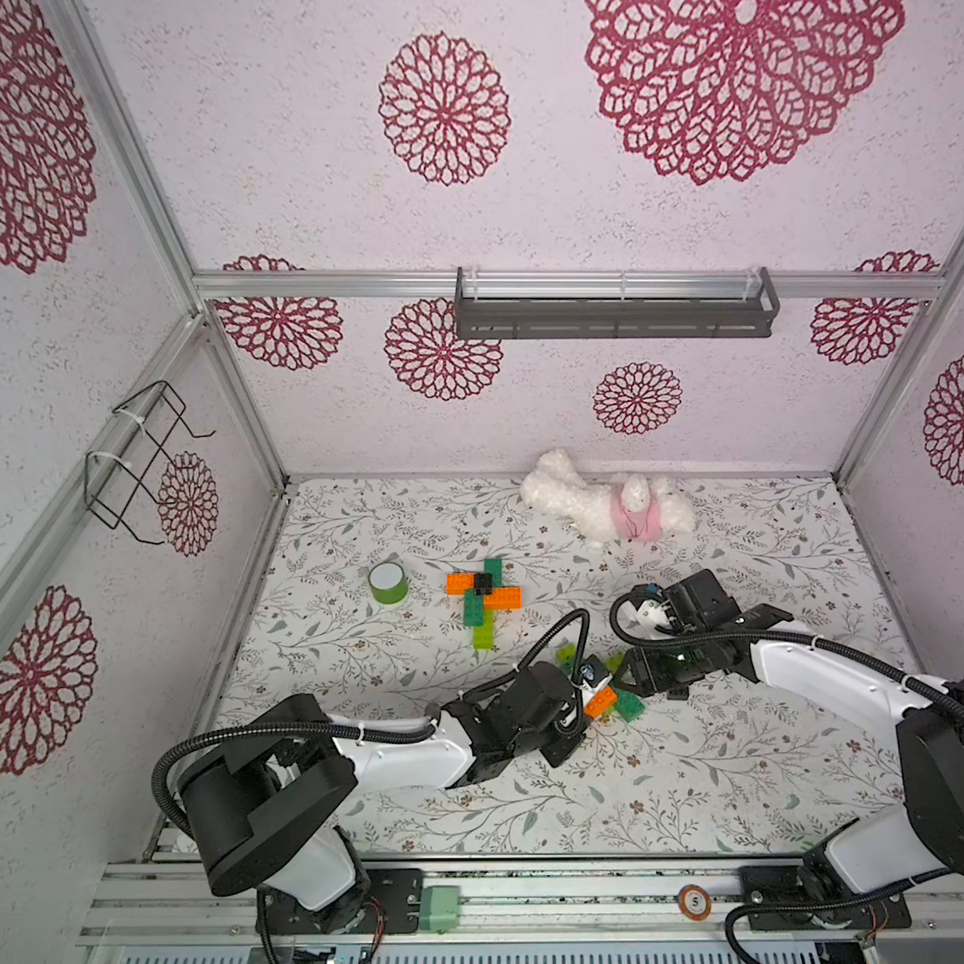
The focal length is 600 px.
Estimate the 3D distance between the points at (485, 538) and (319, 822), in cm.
71.8
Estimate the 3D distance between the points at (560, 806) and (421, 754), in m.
0.36
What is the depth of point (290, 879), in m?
0.55
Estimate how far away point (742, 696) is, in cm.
93.5
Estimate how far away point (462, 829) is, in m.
0.81
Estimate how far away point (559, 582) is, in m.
1.08
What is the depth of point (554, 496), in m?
1.06
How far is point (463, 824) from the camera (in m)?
0.82
